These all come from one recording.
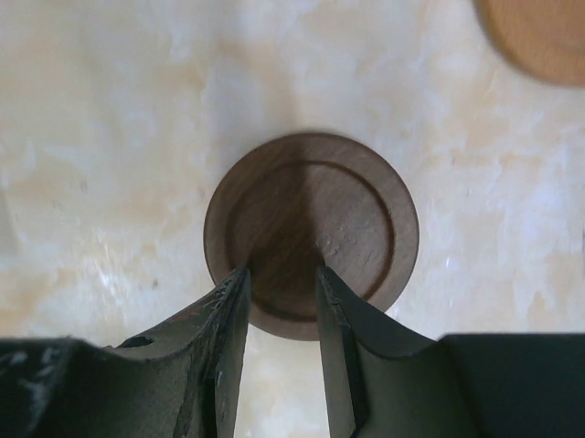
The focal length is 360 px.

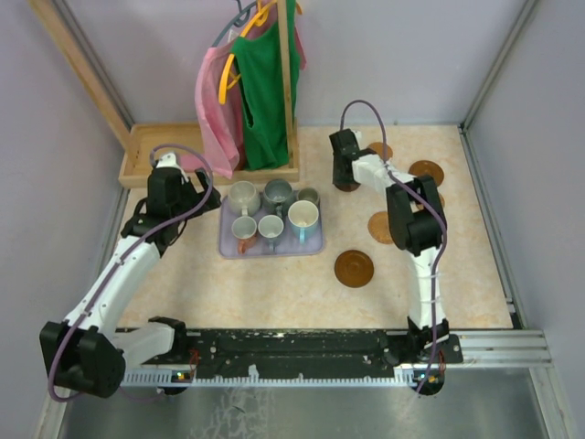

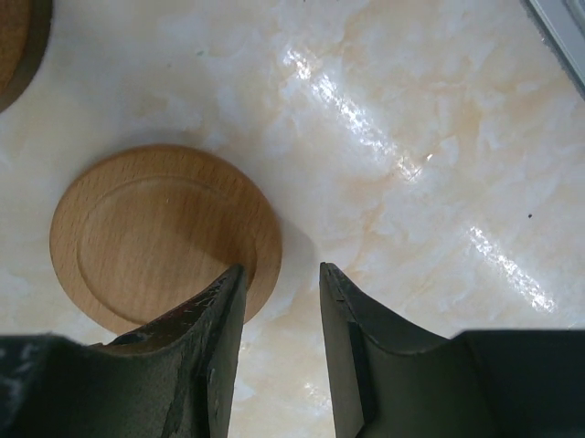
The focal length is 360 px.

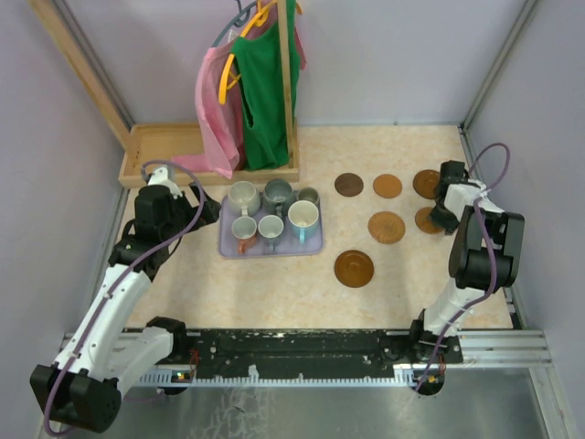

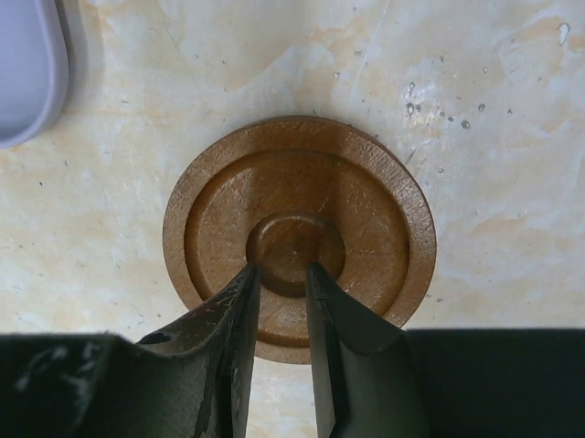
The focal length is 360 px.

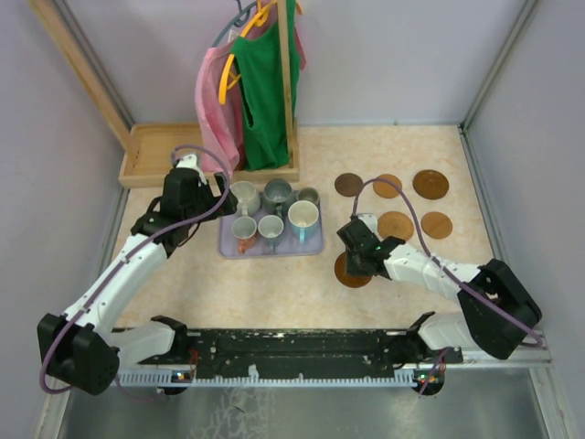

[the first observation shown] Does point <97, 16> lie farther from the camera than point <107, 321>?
no
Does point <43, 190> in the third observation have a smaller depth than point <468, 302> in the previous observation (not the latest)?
yes
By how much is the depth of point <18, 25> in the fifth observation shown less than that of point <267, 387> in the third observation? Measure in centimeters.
5.9 cm
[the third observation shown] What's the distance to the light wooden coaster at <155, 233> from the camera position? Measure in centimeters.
14.2 cm
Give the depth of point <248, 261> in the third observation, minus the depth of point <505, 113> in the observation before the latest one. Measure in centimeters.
2.6 cm
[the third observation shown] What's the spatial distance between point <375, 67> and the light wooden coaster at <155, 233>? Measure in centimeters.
10.6 cm
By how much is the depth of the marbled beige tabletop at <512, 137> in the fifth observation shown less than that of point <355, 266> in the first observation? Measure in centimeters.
2.3 cm
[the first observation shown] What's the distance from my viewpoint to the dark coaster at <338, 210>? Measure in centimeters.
14.5 cm
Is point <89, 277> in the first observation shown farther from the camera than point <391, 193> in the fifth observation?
yes
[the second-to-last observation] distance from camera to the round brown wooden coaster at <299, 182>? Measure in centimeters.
13.9 cm
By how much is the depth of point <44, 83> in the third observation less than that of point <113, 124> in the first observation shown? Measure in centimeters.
2.3 cm
